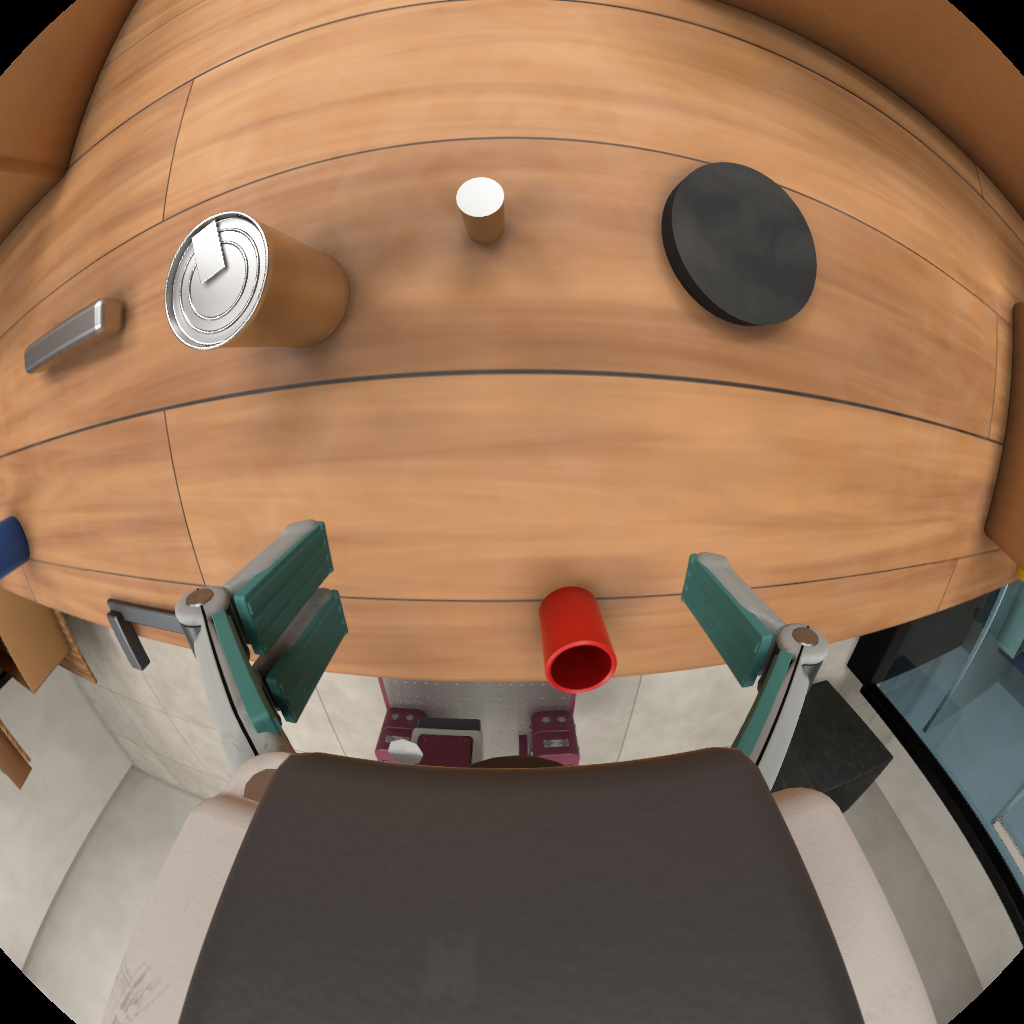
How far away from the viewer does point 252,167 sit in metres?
0.149

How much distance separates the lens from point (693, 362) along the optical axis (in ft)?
0.663

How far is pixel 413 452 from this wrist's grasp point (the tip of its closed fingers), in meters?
0.119

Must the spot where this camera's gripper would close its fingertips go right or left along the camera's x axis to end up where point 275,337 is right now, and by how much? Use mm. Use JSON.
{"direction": "left", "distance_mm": 105}

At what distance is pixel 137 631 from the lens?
27.7cm

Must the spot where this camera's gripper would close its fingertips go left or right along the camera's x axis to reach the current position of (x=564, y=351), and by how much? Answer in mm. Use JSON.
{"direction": "right", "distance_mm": 28}

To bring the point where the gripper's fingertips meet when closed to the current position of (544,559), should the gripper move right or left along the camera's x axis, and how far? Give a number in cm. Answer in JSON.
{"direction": "right", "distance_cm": 2.0}

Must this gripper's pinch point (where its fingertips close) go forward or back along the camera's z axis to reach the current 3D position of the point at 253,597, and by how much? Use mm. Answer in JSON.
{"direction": "back", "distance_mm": 49}

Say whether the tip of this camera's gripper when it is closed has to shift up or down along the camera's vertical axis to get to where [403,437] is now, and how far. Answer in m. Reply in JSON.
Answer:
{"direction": "up", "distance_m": 0.064}

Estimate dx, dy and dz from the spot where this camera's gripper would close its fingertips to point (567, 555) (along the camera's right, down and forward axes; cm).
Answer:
(3.4, 0.4, 11.3)

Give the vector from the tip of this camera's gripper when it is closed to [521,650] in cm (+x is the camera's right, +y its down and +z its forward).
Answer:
(0.7, 7.3, 13.9)

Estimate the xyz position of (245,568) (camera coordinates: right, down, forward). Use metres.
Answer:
(-0.070, 0.015, 0.090)

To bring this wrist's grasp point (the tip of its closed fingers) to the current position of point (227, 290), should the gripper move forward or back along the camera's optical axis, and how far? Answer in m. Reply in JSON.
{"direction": "back", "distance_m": 0.018}

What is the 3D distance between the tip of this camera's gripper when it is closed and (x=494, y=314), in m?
0.141

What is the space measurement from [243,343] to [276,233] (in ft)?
0.156

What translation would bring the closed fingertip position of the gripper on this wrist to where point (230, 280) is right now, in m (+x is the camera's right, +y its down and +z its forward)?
(-0.108, -0.112, -0.019)

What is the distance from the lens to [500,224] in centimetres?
15.8

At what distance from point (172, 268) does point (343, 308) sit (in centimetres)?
9.7

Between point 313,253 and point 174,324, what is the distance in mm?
72

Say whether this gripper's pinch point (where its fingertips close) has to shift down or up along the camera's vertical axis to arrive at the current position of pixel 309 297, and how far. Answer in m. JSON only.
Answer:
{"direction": "up", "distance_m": 0.118}
